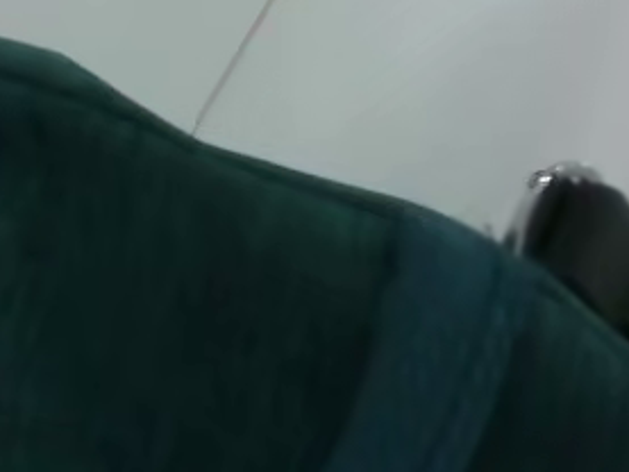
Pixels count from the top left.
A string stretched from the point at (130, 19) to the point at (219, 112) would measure 9.7 centimeters.
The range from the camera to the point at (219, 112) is 69.7 centimeters.
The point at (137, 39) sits 62.3 centimeters from the camera.
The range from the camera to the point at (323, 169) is 80.2 centimeters.
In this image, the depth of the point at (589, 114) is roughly 108.4 centimeters.
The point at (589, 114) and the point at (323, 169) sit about 35.2 centimeters from each other.
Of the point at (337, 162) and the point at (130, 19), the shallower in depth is the point at (130, 19).
